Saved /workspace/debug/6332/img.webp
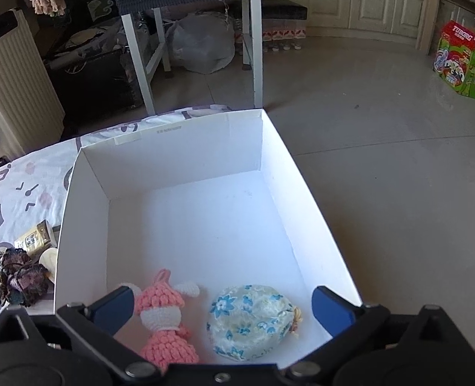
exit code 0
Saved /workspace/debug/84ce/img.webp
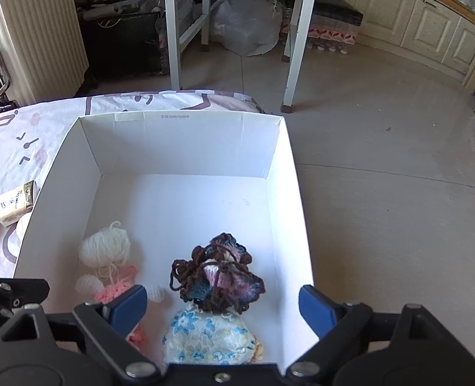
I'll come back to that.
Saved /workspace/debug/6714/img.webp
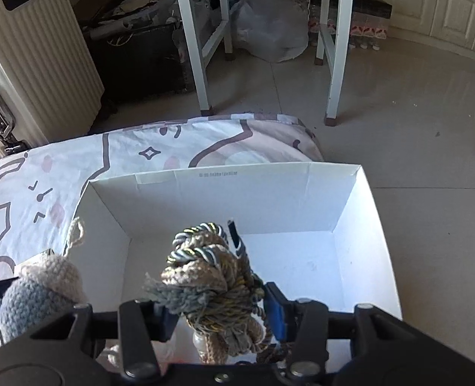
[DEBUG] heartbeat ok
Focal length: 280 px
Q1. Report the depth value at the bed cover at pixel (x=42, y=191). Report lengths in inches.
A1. Roughly 16.0 in

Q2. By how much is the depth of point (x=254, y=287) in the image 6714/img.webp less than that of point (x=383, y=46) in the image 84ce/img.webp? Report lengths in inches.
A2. 44.8 in

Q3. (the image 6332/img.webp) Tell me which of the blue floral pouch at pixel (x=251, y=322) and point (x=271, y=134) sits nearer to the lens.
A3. The blue floral pouch at pixel (x=251, y=322)

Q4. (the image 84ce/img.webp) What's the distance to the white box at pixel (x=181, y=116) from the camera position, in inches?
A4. Roughly 12.9 in

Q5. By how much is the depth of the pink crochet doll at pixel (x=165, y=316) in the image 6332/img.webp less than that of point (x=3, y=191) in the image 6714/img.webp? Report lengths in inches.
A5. 6.4 in

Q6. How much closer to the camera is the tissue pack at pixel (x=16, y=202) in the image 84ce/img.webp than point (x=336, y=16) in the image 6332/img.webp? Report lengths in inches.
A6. 39.0 in

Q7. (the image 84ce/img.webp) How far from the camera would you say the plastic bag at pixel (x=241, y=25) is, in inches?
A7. Roughly 36.2 in

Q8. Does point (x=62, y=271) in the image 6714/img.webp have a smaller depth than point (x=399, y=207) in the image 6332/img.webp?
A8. Yes

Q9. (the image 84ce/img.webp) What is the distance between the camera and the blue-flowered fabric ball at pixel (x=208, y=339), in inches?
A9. Roughly 10.0 in

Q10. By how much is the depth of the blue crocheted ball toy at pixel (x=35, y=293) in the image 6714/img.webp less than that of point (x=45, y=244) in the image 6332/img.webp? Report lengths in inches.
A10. 9.8 in

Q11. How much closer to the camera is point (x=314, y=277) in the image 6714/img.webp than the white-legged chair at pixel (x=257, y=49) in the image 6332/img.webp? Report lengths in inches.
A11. 15.9 in

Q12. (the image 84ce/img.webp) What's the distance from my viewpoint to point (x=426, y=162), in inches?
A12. Roughly 29.5 in

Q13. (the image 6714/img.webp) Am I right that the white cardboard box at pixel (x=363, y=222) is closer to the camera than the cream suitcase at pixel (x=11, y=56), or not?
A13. Yes

